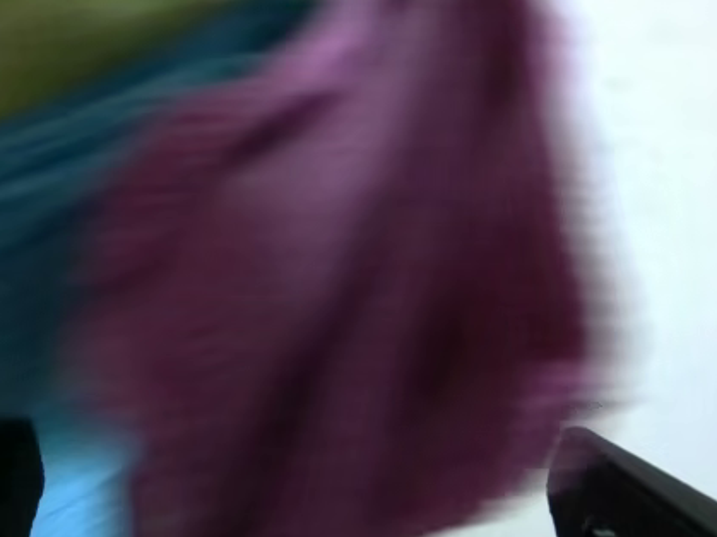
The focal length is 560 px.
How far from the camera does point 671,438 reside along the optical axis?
33.8cm

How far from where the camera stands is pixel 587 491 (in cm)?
8.9

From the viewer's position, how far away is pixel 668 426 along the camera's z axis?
13.07 inches

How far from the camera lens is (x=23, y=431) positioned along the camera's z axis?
3.33 inches
